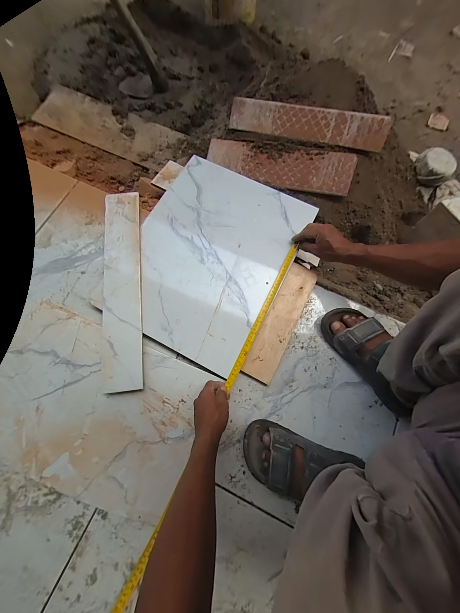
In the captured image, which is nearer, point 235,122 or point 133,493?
point 133,493

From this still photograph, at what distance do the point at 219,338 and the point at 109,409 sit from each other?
0.934 ft

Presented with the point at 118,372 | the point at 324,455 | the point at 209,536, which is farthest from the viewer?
the point at 118,372

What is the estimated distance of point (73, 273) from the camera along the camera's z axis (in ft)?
1.902

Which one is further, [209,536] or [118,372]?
[118,372]

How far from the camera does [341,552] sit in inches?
5.81

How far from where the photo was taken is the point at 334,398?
20.04 inches

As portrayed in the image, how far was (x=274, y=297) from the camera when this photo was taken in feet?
1.774

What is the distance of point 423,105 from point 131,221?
156.6 cm

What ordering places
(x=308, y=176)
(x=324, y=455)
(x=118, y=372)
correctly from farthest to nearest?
(x=308, y=176), (x=118, y=372), (x=324, y=455)

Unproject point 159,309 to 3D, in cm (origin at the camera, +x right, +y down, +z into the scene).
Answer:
(-16.4, 0.7, 52.2)

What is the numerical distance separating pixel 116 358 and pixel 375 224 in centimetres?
84.1

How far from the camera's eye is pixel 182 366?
51.2 cm

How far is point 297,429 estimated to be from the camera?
0.484m

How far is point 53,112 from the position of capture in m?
0.888

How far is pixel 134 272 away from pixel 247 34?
4.499ft

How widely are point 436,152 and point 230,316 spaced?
1052 millimetres

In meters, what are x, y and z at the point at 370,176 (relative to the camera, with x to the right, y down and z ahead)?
(0.446, -0.412, 0.710)

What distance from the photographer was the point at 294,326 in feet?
1.732

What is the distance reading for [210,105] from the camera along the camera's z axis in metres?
1.048

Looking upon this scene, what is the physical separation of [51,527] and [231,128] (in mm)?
1181

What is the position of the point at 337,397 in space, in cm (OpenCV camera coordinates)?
(24.5, 20.8, 50.9)

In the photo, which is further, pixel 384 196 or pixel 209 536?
pixel 384 196
